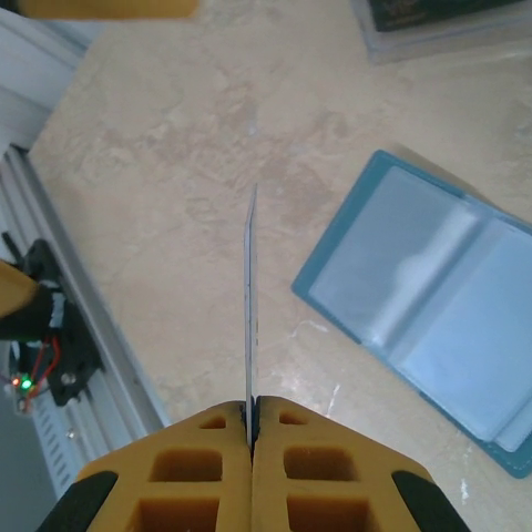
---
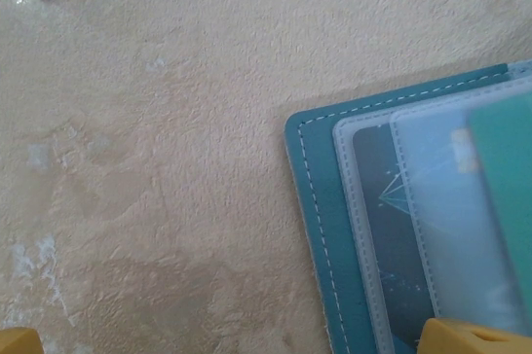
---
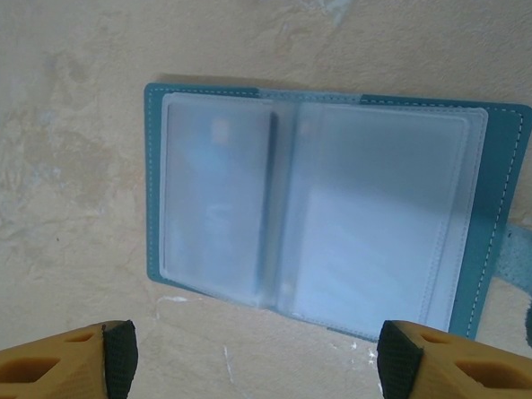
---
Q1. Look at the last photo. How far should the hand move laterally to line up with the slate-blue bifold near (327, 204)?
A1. The horizontal offset in the image from the tool tip to the slate-blue bifold near (327, 204) is 3.0 cm right.

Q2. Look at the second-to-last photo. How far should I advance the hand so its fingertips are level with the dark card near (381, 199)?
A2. The remaining forward travel before the fingers are even with the dark card near (381, 199) is 1.7 cm.

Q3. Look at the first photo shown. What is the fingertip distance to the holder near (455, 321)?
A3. The straight-line distance between the gripper tips and the holder near (455, 321) is 16.9 cm.

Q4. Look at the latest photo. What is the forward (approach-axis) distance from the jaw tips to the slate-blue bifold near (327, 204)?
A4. The axial distance from the jaws to the slate-blue bifold near (327, 204) is 6.5 cm.

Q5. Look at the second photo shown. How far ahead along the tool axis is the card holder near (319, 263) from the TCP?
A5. The fingertips would draw level with the card holder near (319, 263) after a forward move of 1.4 cm.

